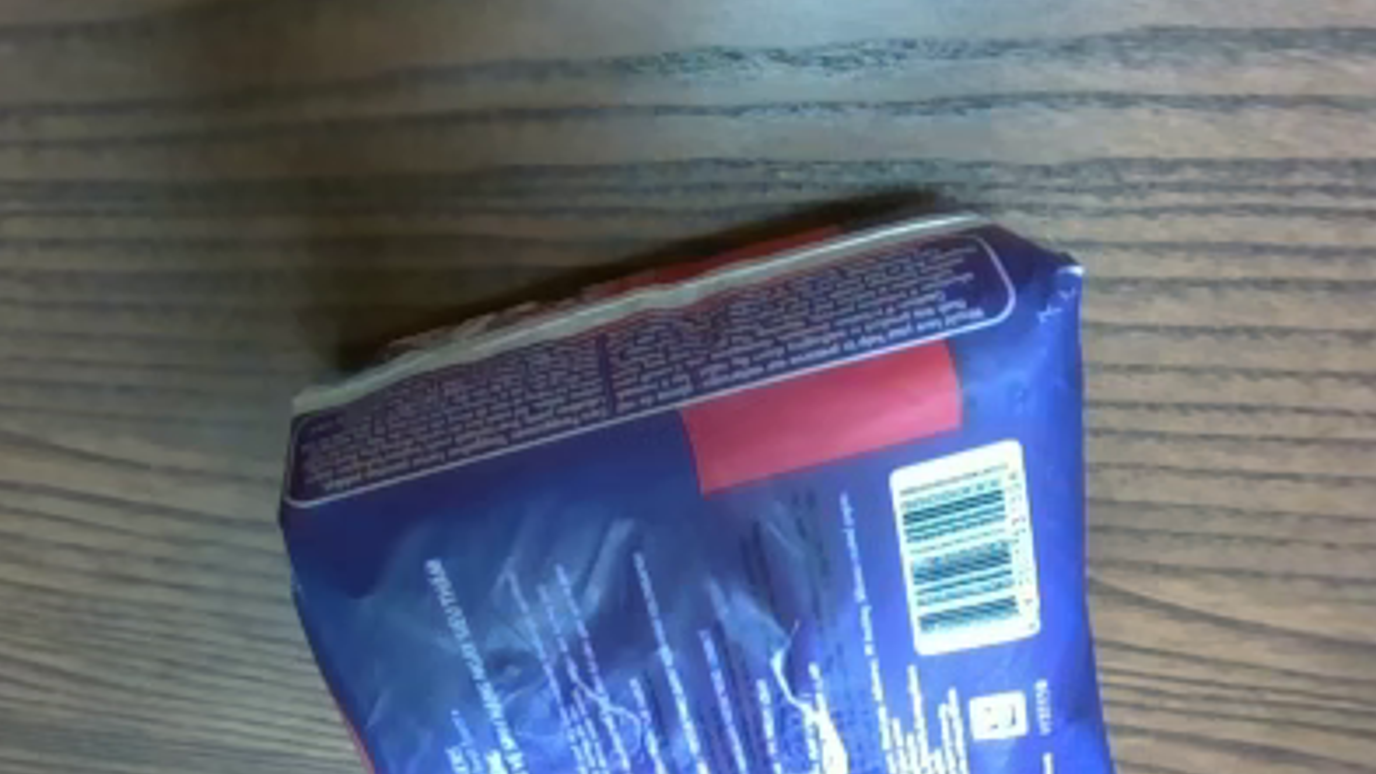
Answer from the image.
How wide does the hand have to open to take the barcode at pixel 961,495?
1.9 cm

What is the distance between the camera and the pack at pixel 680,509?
16.0 cm

